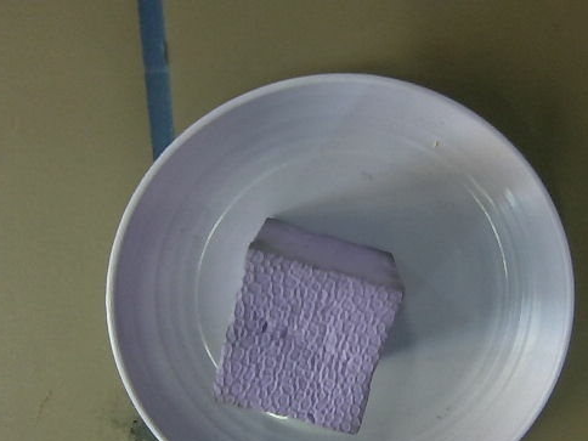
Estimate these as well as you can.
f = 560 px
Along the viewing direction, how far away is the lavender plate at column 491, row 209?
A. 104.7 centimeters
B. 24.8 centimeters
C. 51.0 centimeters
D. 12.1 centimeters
B
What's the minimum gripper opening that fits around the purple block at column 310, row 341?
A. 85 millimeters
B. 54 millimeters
B
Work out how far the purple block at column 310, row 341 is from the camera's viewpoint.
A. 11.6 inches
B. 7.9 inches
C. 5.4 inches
B
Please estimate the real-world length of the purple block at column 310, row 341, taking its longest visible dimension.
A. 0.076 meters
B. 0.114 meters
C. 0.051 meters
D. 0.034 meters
A
